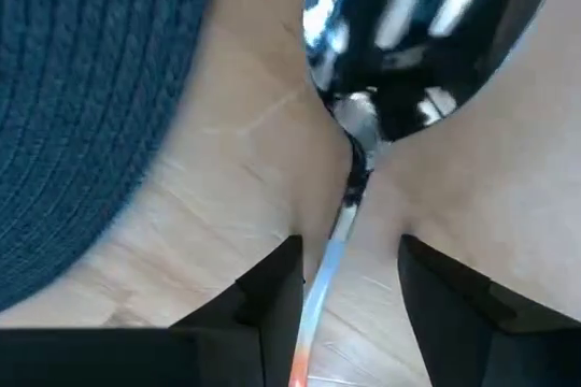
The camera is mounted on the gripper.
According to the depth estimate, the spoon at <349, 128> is 87 mm from the camera.
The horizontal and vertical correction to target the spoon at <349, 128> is 4 mm to the left and 41 mm up.
